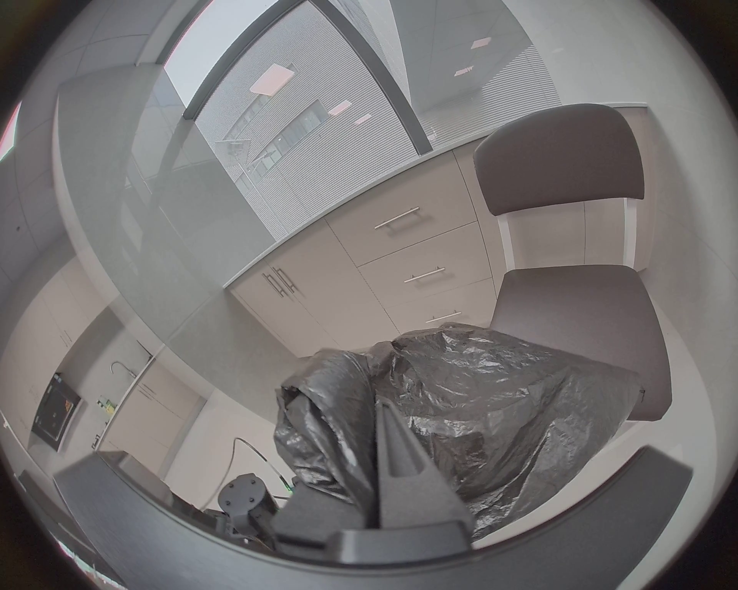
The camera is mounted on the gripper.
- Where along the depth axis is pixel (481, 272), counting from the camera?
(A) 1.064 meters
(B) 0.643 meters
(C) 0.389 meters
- (B) 0.643 meters
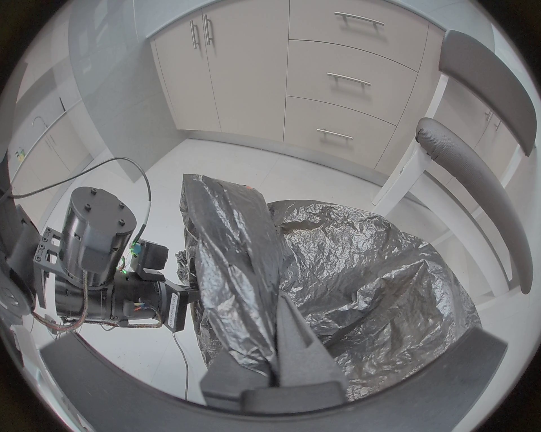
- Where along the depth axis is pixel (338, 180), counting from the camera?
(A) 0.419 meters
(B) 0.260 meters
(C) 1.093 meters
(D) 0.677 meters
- (D) 0.677 meters
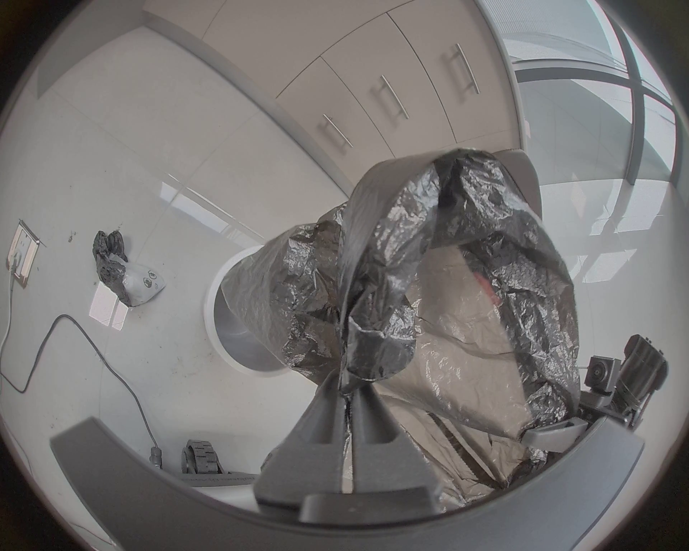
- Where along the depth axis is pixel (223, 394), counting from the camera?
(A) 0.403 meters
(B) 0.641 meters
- (A) 0.403 meters
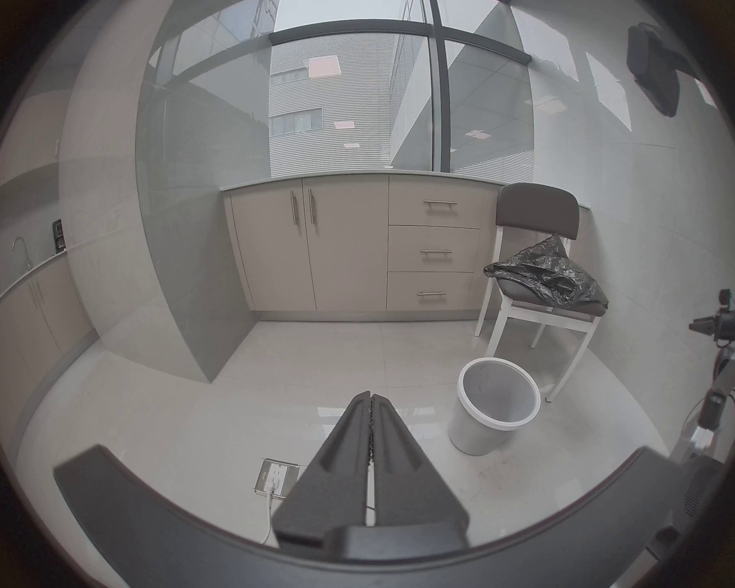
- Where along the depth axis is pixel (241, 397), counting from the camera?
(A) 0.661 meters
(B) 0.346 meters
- (A) 0.661 meters
